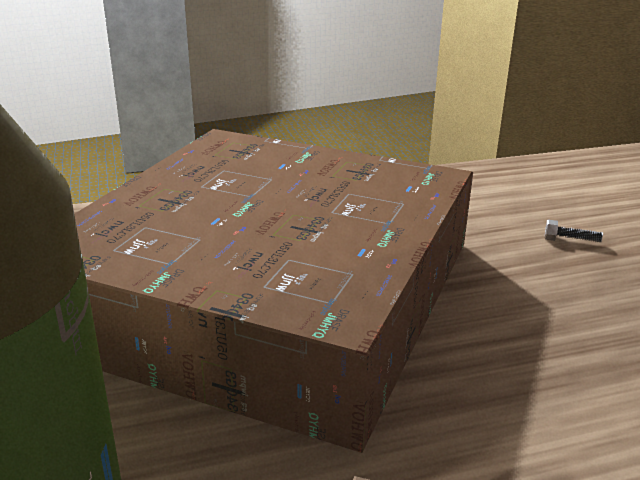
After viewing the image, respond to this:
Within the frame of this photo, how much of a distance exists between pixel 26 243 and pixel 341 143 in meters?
2.19

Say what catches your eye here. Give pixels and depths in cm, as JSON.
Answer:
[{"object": "box", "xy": [273, 277], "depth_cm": 25.5}]

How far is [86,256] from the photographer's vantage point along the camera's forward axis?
0.27 m

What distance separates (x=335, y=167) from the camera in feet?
1.14

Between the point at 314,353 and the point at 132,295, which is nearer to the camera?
the point at 314,353

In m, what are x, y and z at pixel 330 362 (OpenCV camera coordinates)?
(0.003, 0.039, 0.223)

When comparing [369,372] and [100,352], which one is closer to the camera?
[369,372]

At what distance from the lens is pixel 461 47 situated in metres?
1.47

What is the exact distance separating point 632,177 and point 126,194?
316 mm

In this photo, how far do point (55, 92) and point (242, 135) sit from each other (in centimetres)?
202.5

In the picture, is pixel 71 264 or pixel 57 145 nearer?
pixel 71 264

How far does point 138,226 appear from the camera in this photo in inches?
11.37

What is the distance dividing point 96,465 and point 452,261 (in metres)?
0.21

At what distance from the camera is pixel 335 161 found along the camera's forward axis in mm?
353

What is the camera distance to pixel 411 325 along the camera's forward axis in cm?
27.3

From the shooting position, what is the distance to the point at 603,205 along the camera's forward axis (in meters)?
0.41

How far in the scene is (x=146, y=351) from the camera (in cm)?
25.6

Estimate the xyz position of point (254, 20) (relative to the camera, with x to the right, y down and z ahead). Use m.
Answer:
(-0.223, -0.747, 2.375)
